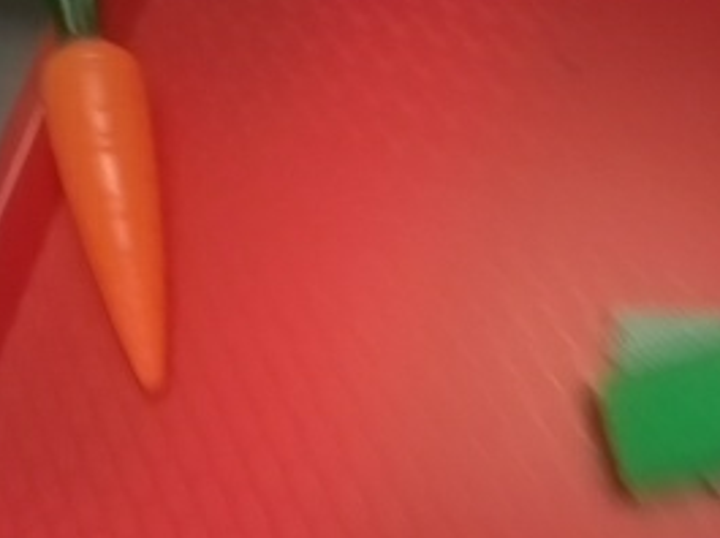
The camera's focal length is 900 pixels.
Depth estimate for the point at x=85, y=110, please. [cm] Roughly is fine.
about 27 centimeters

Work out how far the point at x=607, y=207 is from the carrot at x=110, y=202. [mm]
about 142 millimeters

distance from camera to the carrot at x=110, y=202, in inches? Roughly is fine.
about 10 inches

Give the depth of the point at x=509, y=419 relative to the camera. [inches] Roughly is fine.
about 10 inches

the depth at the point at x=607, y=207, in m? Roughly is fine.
about 0.26 meters

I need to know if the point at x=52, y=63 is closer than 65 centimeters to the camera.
yes

